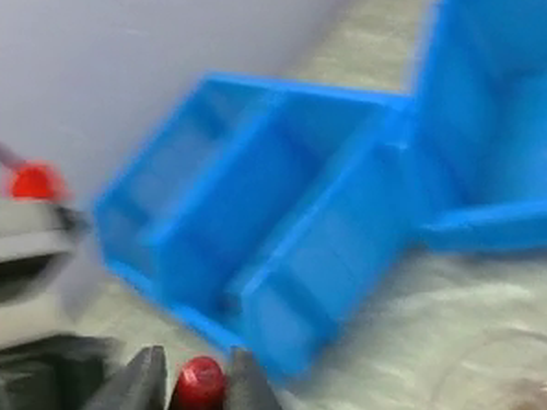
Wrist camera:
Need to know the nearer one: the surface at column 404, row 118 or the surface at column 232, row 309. the surface at column 404, row 118
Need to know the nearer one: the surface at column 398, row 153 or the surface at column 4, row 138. the surface at column 398, row 153
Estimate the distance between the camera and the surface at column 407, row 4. 0.894 m
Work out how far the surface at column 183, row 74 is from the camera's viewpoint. 0.903 m
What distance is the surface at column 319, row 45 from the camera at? 0.950 m
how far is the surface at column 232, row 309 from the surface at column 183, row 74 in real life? 0.343 m
